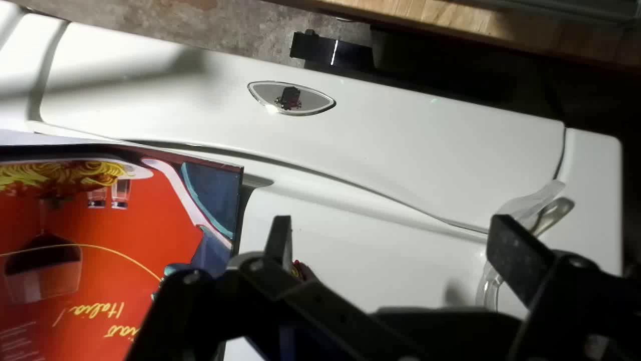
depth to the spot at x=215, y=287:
4.3 inches
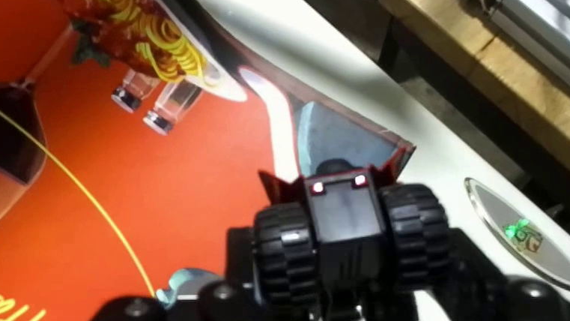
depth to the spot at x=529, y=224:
13.6 inches
